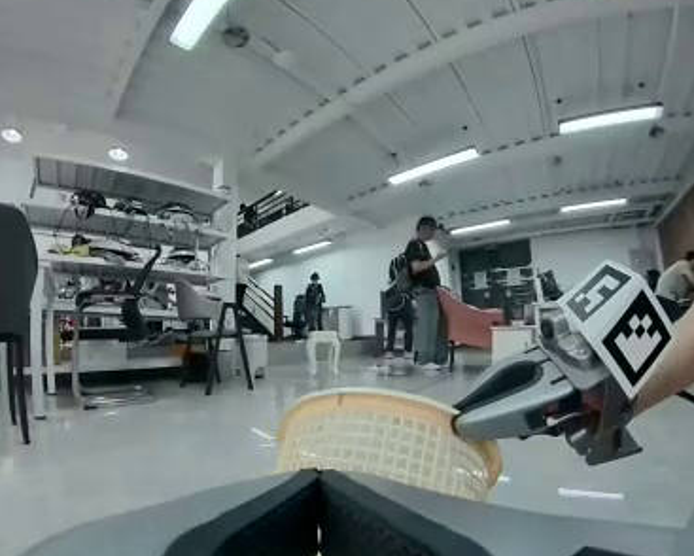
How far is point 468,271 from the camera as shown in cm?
627.9

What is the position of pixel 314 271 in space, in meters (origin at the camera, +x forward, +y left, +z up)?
(5.970, 0.668, 0.148)

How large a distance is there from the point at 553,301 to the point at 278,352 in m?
3.904

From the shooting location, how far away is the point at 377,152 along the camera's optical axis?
13.142ft

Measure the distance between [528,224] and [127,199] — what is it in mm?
6744

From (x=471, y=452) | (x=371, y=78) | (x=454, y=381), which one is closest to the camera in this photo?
(x=471, y=452)

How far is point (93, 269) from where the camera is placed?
189.0cm

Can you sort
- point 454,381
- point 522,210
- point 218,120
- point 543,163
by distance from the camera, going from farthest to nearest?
point 522,210 → point 543,163 → point 218,120 → point 454,381

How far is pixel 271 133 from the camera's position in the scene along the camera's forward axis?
3471 mm

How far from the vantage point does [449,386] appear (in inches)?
76.95

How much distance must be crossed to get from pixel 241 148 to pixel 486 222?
4.582 m

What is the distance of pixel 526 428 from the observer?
18.7cm

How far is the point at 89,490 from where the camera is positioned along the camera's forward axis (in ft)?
1.350

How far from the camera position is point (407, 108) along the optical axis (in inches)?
125.09

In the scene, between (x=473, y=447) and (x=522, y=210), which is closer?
(x=473, y=447)

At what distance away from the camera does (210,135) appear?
3.296 meters

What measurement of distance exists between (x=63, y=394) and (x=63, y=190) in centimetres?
199.5

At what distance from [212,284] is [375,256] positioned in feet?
11.070

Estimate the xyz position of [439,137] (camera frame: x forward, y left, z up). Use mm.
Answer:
(3687, -1240, 1896)

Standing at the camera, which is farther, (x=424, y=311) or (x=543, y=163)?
(x=543, y=163)

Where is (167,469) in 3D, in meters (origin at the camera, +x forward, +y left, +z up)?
(0.597, 0.510, -0.535)

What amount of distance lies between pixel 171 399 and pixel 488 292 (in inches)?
243.45

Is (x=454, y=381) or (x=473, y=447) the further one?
(x=454, y=381)
